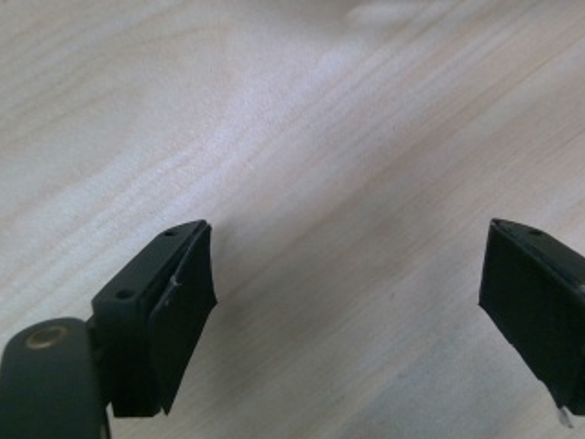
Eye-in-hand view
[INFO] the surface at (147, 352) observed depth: 66 mm.
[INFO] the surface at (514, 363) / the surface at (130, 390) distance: 113 mm.
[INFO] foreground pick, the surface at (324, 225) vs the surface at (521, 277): The surface at (521, 277).
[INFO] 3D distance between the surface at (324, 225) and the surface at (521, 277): 54 mm.
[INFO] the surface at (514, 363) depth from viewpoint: 123 mm.
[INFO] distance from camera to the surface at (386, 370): 119 mm.
